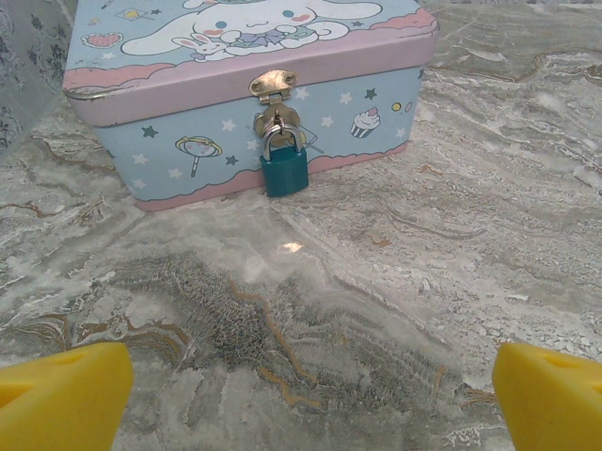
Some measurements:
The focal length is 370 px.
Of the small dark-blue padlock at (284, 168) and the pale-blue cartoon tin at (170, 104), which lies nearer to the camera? the pale-blue cartoon tin
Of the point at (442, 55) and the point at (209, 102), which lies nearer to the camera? the point at (209, 102)
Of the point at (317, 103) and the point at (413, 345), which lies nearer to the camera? the point at (413, 345)
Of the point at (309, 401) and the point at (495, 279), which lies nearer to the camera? the point at (309, 401)
